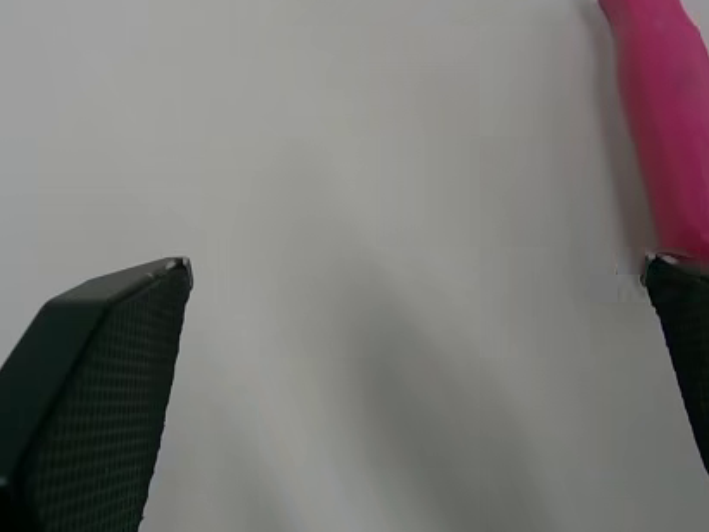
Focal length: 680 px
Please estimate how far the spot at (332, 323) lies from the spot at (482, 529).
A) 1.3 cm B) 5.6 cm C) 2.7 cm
B)
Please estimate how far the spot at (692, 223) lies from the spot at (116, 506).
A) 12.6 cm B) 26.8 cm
A)
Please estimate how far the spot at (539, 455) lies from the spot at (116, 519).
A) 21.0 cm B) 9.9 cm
B)
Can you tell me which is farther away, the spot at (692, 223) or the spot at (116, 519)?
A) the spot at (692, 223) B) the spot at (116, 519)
A)
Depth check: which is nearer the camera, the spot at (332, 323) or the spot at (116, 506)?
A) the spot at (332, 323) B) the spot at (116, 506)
B)
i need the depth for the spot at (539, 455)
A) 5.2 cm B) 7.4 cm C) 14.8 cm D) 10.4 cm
C)
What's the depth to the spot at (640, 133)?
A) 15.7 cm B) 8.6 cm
A)
